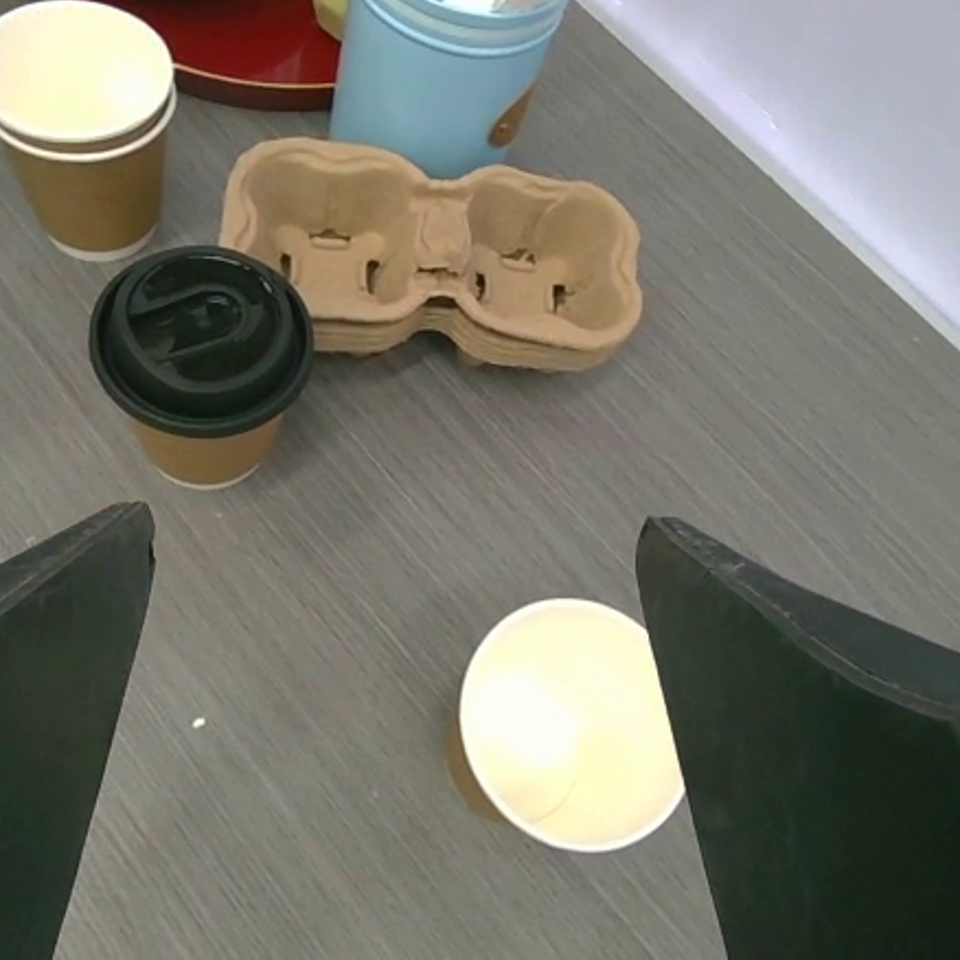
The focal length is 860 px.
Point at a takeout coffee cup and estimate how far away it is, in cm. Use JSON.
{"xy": [562, 720], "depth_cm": 39.0}
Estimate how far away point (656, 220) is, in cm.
55.9
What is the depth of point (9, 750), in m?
0.10
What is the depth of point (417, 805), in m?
0.37
